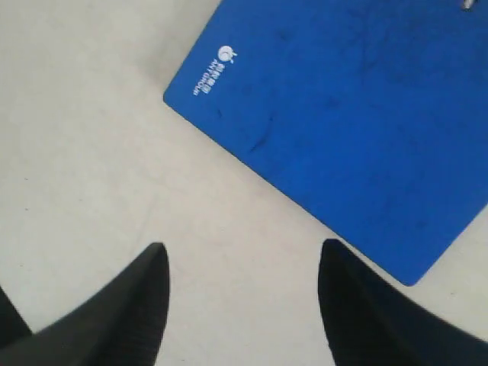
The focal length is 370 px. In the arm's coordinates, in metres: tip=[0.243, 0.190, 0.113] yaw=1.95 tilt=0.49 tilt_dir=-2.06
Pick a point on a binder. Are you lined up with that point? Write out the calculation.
Binder: pixel (351, 115)
Going straight down, the gripper lands at: (300, 222)
Gap right in the picture ≈ 0.030 m
Gap up in the picture ≈ 0.064 m
Picture right, in the arm's axes = (cos(yaw), sin(yaw)) = (cos(1.95), sin(1.95)) = (-0.370, 0.929)
Picture up, in the arm's axes = (-sin(yaw), cos(yaw)) = (-0.929, -0.370)
Move = gap right · picture right + gap up · picture up = 0.030 · (-0.370, 0.929) + 0.064 · (-0.929, -0.370) = (-0.071, 0.004) m
New position = tip + move = (0.243, 0.190) + (-0.071, 0.004) = (0.172, 0.194) m
Distance to move = √((-0.071)² + 0.004²) = 0.071 m
Lined up (within 0.02 m)? 0.071 ≥ 0.02, so no
